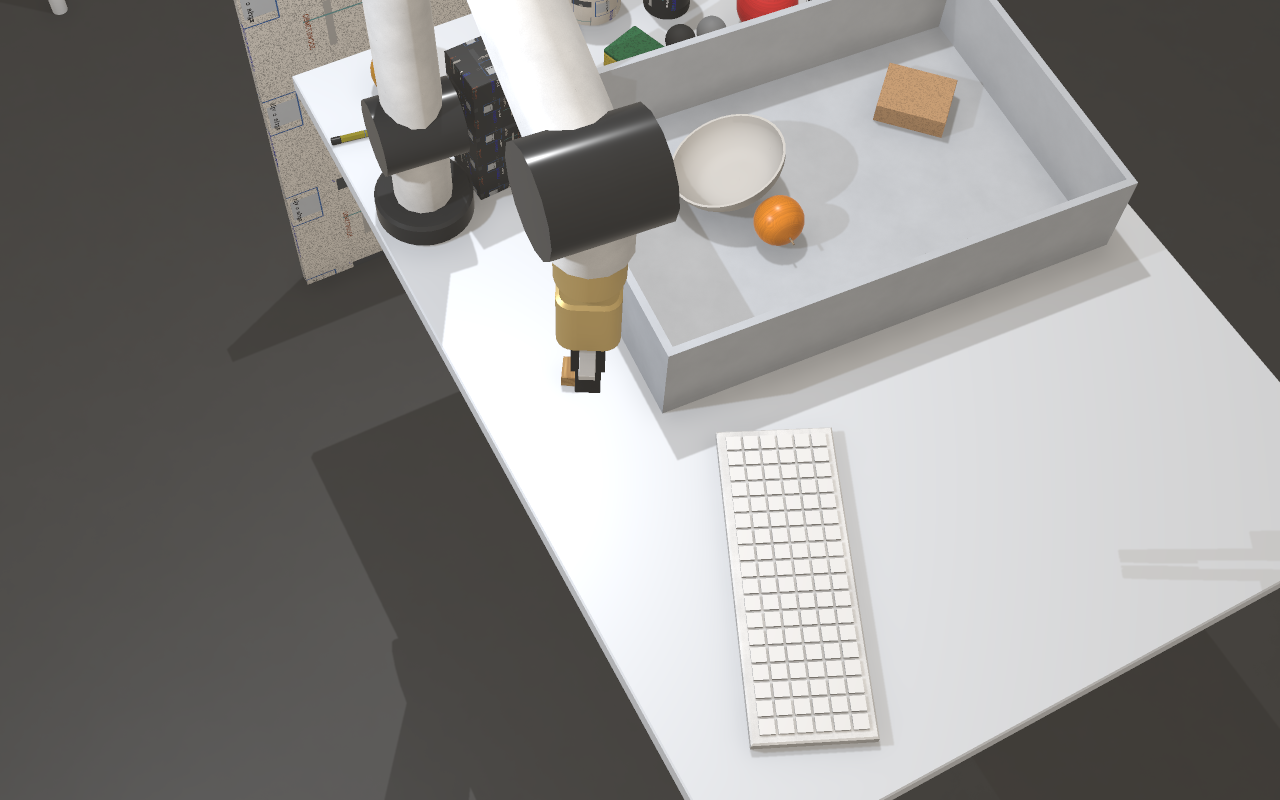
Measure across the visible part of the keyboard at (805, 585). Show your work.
Actual size ≈ 12.9 cm
Edge pixels: (733, 594), (854, 580)
Size in pixels = √((854 − 733)² + (594 − 580)²) = 122 px
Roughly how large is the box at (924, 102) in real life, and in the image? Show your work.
Actual size ≈ 8.9 cm
Edge pixels: (881, 91), (949, 109)
Size in pixels = √((949 − 881)² + (109 − 91)²) = 70 px
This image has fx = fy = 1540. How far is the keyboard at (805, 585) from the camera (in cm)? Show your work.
Depth = focal length × actual size ÷ size in pixels = 1540 × 12.9 ÷ 122 = 162.8 cm
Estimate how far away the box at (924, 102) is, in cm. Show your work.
Depth = focal length × actual size ÷ size in pixels = 1540 × 8.9 ÷ 70 = 195.8 cm
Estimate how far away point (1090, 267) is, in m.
1.864
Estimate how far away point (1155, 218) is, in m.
2.796
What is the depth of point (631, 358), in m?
1.771
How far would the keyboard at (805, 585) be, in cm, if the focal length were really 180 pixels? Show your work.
Depth = focal length × actual size ÷ size in pixels = 180 × 12.9 ÷ 122 = 19.0 cm
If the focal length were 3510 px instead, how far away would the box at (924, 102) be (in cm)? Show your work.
Depth = focal length × actual size ÷ size in pixels = 3510 × 8.9 ÷ 70 = 446.3 cm
